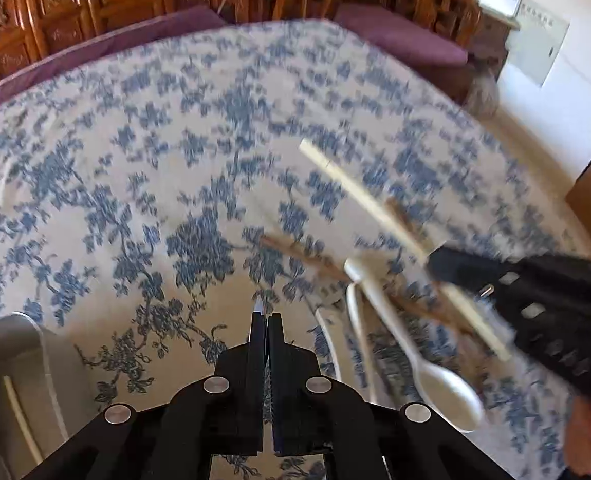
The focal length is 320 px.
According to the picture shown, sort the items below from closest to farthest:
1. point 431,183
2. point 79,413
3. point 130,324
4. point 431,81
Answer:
1. point 79,413
2. point 130,324
3. point 431,183
4. point 431,81

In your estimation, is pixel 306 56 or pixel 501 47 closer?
pixel 306 56

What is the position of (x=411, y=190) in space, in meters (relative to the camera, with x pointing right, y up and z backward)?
(0.115, 0.049, -0.295)

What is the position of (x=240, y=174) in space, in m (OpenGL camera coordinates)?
(-0.049, 0.060, -0.281)

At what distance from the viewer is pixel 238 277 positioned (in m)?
0.224

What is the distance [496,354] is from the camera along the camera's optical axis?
0.208 m

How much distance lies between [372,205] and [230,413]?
23.6 centimetres

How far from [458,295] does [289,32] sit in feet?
1.781

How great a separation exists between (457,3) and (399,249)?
127.0 centimetres

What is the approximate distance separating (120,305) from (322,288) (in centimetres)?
14.8

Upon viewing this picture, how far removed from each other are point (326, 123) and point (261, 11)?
1.955 ft

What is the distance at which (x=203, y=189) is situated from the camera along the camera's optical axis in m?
0.266

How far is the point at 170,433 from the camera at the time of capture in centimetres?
5.8

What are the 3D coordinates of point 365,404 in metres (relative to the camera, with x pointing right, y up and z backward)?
(0.019, -0.043, -0.073)

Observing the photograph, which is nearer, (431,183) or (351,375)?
(351,375)

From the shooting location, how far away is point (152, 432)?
0.208ft

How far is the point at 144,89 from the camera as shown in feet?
1.173

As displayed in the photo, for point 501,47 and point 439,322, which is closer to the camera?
point 439,322

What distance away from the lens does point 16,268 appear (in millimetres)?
198

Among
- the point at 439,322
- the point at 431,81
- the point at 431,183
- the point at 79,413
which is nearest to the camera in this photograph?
the point at 79,413

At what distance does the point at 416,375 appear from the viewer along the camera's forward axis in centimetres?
19.4

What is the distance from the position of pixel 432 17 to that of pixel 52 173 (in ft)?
4.611

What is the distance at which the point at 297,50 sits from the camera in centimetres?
46.0
